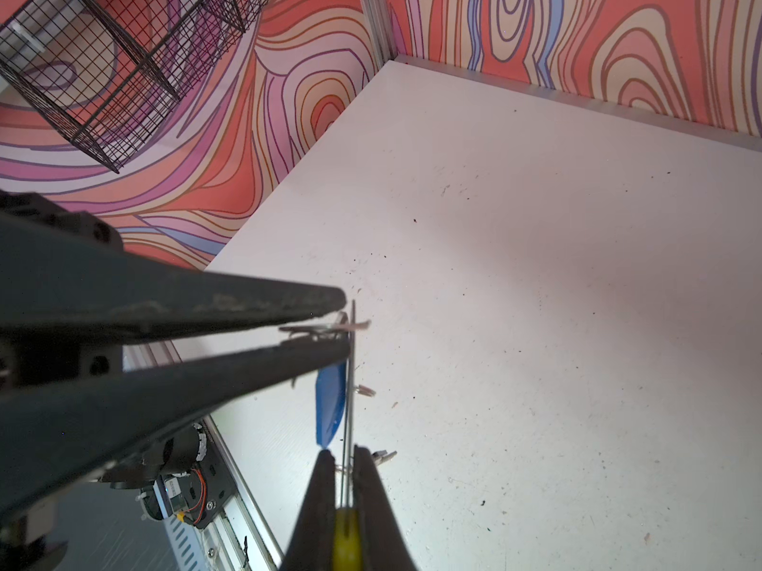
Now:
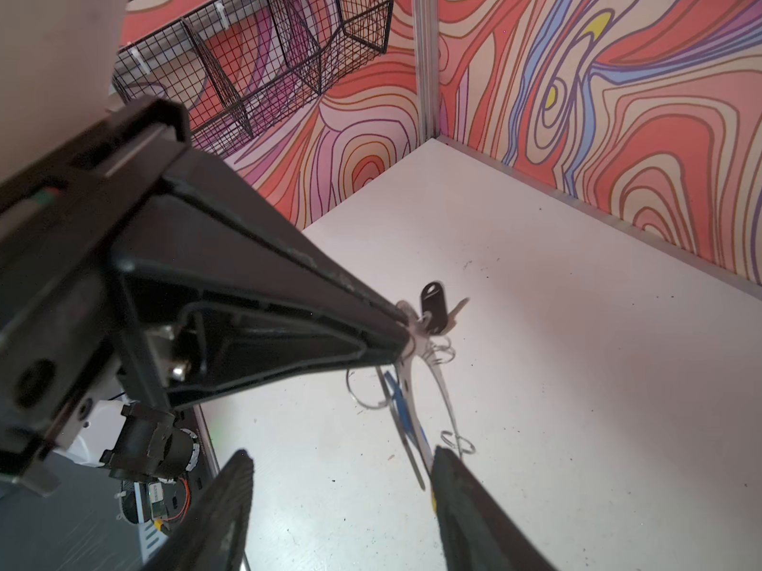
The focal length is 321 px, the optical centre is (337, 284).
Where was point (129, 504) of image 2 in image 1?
[150, 504]
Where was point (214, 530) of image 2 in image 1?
on the gripper
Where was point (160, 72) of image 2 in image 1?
[56, 46]
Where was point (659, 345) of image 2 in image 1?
[658, 229]
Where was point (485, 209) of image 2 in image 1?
[456, 126]
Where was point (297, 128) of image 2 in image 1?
[236, 81]
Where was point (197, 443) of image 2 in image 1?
[204, 433]
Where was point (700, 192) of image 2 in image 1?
[690, 45]
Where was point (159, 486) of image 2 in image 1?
[174, 481]
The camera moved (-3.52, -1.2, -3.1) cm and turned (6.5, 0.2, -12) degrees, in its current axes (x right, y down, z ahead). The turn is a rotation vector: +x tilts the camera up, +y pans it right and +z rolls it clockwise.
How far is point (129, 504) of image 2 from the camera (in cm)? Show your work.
Same point in image 1: (150, 504)
Lens distortion: small, but non-square pixels can throw off triangulation
Depth ≈ 47.5 cm
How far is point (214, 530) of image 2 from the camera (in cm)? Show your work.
Same point in image 1: it moves with the camera, so can't triangulate
Depth ≈ 6.7 cm
